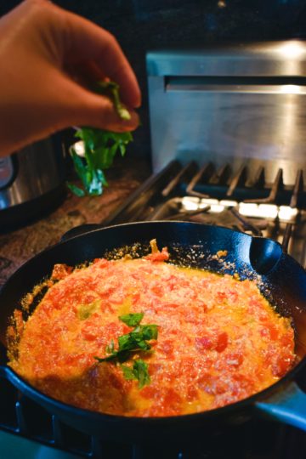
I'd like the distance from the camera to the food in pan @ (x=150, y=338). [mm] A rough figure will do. 530
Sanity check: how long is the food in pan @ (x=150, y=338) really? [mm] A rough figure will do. 245
